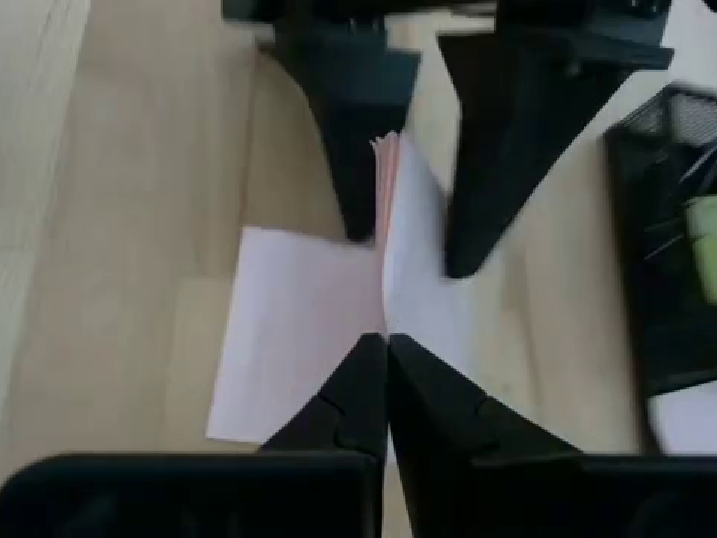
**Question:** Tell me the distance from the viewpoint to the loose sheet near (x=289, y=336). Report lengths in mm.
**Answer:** 174 millimetres

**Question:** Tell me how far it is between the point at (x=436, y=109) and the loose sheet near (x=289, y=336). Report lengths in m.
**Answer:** 0.128 metres

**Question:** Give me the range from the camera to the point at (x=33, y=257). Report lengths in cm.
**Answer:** 15.7 centimetres

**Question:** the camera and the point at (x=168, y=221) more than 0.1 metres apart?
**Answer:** yep

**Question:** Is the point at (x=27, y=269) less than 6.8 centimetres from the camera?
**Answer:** nope

